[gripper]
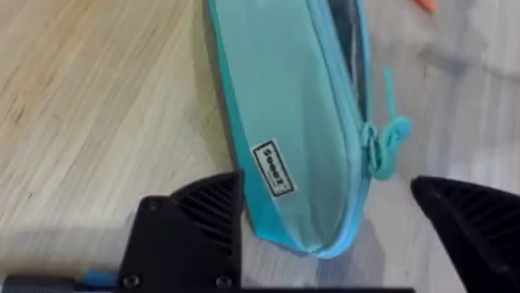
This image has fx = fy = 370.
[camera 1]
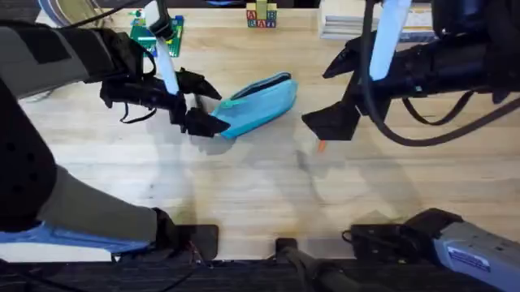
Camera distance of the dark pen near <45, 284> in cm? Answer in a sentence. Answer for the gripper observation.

The picture puts the dark pen near <45, 284> at a depth of 19.2 centimeters.

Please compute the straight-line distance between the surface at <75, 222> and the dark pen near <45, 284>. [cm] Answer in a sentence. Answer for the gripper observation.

The real-world distance between the surface at <75, 222> and the dark pen near <45, 284> is approximately 3.7 centimeters.

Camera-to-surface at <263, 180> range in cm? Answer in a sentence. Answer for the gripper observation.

From where the picture was taken, the surface at <263, 180> is about 22.6 centimeters away.

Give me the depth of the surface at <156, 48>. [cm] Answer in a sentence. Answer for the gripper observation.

The range from the camera to the surface at <156, 48> is 27.4 centimeters.

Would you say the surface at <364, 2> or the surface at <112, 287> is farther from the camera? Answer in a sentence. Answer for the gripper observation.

Seen from the camera, of the surface at <364, 2> and the surface at <112, 287> the further one is the surface at <364, 2>.

